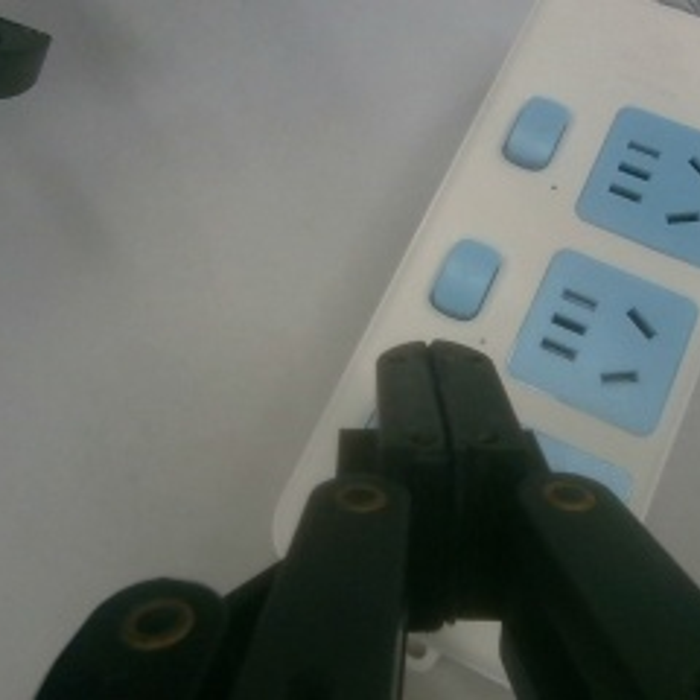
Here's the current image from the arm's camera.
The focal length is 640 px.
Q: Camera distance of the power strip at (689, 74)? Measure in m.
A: 0.156 m
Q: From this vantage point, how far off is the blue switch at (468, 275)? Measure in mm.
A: 143 mm
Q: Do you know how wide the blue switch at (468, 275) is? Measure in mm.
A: 12 mm
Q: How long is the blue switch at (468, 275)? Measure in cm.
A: 1.8 cm
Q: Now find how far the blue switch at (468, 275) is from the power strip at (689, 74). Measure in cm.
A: 7.8 cm
